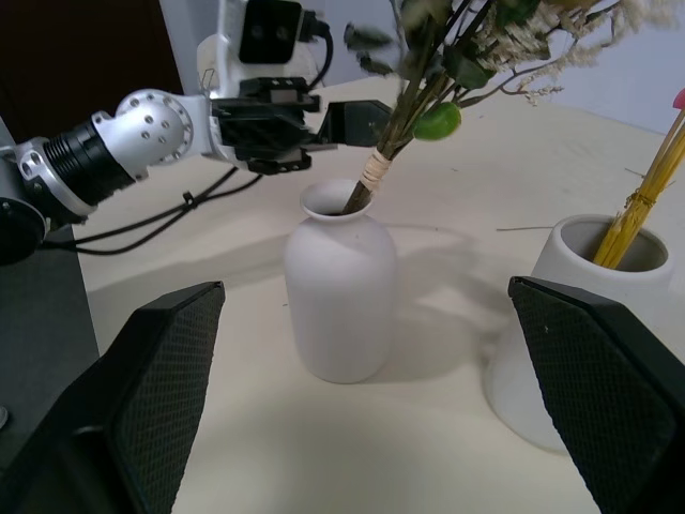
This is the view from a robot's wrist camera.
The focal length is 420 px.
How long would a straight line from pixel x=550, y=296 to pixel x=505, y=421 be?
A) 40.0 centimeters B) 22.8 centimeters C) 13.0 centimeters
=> B
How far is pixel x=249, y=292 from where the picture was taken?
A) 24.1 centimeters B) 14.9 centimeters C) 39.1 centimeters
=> C
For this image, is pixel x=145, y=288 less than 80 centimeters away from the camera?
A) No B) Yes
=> B
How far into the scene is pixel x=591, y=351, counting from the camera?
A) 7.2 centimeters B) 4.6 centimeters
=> A
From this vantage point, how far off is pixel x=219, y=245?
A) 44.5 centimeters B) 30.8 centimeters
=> A
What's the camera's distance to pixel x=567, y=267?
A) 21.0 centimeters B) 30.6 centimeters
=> A
